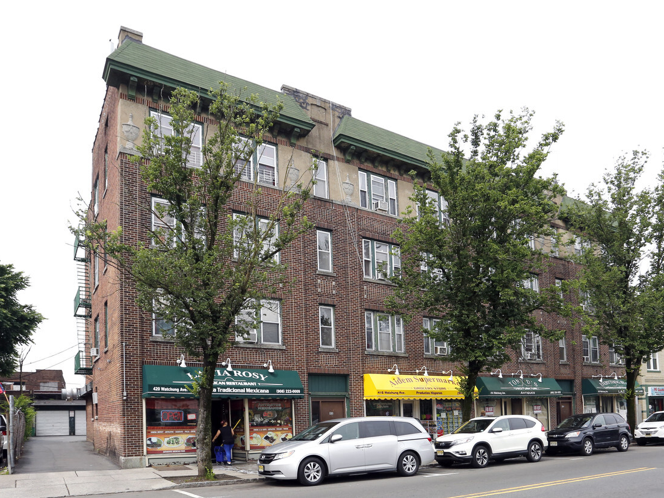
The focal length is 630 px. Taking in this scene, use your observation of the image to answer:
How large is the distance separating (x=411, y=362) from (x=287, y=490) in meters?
13.3

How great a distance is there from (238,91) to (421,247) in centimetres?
870

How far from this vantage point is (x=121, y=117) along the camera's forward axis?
20209 mm

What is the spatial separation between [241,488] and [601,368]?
28.0 metres

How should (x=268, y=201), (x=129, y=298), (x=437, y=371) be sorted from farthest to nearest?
(x=437, y=371), (x=268, y=201), (x=129, y=298)

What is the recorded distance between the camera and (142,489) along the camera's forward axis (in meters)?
14.3

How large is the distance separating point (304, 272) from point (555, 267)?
17.5m

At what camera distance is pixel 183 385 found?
1913 centimetres

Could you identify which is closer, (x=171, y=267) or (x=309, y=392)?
(x=171, y=267)

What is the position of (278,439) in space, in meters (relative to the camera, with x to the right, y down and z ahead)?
(-1.85, 6.59, 21.70)

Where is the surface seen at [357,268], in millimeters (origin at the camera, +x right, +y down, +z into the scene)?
(1012, 796, 25173)

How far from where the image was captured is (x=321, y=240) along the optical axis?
24.5 metres

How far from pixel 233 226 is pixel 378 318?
8500 mm

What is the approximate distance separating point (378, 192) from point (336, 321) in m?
6.20

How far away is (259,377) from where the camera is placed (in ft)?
68.9

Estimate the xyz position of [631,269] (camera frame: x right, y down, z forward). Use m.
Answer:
(13.86, 0.95, 29.07)

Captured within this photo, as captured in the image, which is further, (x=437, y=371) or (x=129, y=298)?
(x=437, y=371)

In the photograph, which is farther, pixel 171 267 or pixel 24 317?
pixel 24 317

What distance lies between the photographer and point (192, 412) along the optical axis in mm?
19994

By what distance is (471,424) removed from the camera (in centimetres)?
1937

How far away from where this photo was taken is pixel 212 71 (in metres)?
22.9

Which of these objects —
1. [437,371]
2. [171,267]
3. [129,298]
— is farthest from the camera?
[437,371]

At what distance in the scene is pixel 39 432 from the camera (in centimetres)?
4675
